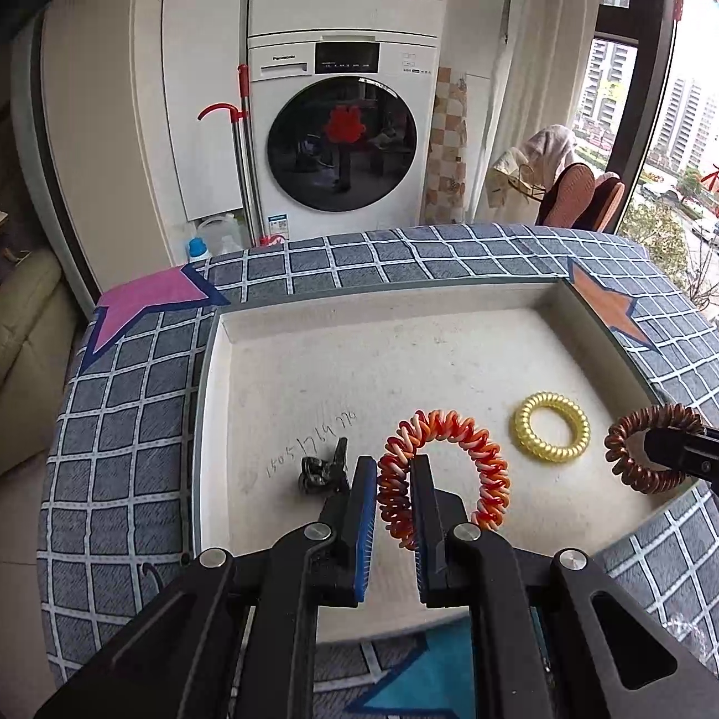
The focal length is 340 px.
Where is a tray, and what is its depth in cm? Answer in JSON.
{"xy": [296, 375], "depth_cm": 22.5}
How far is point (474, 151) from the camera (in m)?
1.138
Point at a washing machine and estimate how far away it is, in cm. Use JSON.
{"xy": [339, 103], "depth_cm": 78.8}
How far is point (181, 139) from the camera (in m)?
0.708
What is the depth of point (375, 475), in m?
0.111
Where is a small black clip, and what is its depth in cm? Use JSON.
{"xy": [321, 478], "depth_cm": 16.4}
